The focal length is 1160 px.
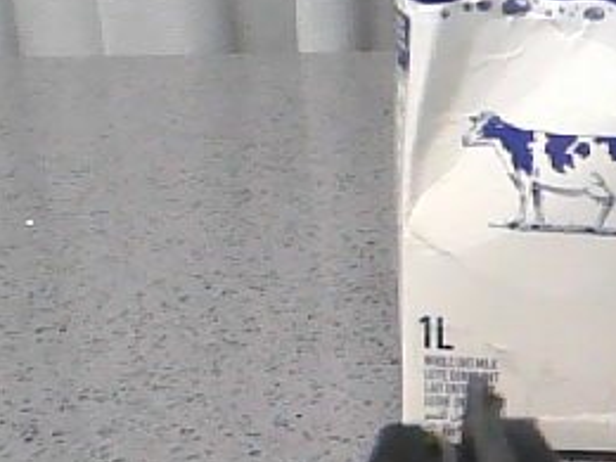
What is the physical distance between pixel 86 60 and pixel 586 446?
1.679 feet

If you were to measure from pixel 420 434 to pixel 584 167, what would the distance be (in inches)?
6.15

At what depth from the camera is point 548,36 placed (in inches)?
9.79

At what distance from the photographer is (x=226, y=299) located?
1.292 feet

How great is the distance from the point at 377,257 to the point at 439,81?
0.169 metres

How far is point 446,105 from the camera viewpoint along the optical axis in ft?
0.844

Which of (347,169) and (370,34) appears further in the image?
(370,34)

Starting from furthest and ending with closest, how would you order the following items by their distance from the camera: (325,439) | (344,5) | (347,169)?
(344,5)
(347,169)
(325,439)

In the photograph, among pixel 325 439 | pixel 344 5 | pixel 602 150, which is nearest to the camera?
pixel 602 150

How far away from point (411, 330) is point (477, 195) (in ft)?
0.125

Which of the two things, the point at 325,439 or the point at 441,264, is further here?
the point at 325,439

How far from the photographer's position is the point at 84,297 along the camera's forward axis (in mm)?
404

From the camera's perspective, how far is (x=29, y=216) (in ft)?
1.577

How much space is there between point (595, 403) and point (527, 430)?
6.87 inches

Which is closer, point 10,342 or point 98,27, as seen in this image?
point 10,342

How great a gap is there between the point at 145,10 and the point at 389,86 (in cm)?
17.1

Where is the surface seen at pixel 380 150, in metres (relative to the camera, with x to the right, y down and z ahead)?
(0.033, -0.037, 0.534)

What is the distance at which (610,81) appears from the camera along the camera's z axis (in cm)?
24.7

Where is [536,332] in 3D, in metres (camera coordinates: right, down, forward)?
(0.054, 0.024, 0.270)

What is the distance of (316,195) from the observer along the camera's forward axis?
483 millimetres

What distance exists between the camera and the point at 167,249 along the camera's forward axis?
439mm

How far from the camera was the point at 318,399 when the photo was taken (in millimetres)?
327

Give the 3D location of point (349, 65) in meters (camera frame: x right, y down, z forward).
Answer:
(0.024, -0.097, 0.685)
